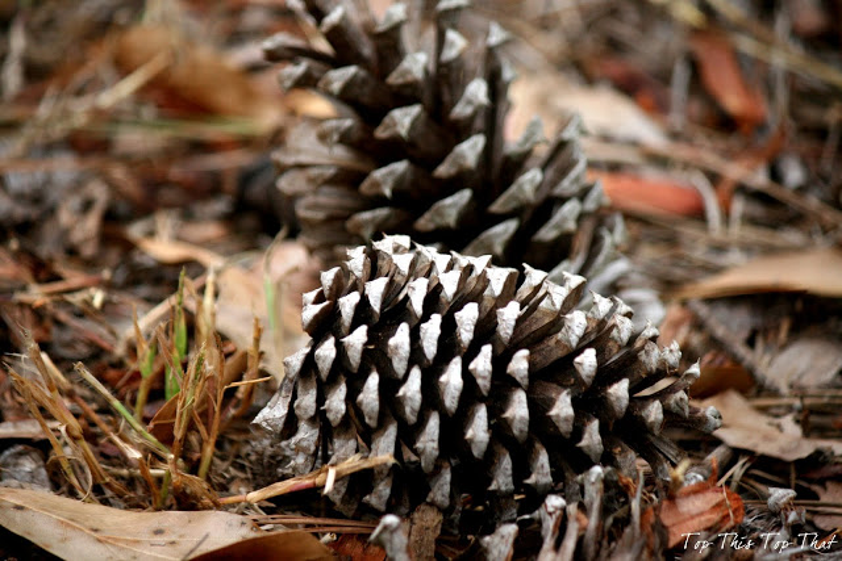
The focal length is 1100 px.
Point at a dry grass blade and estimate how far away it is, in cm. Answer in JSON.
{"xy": [311, 480], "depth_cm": 20.8}
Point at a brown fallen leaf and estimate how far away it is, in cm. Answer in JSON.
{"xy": [196, 75], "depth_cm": 37.0}
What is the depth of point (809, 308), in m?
0.28
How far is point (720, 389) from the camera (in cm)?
25.2
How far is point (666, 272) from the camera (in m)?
0.31
